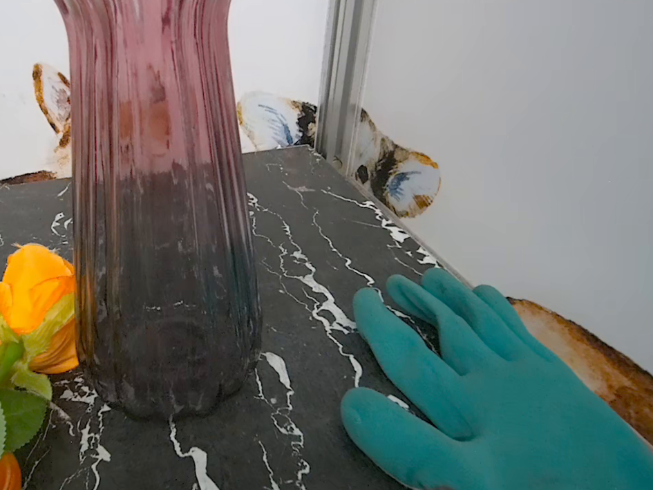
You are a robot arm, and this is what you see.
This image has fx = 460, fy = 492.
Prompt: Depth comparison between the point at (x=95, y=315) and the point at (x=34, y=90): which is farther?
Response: the point at (x=34, y=90)

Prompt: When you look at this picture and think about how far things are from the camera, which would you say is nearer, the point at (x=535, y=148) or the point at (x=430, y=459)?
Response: the point at (x=430, y=459)

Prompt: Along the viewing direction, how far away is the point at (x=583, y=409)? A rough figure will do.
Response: around 26 centimeters

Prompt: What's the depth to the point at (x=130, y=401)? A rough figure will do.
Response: around 21 centimeters

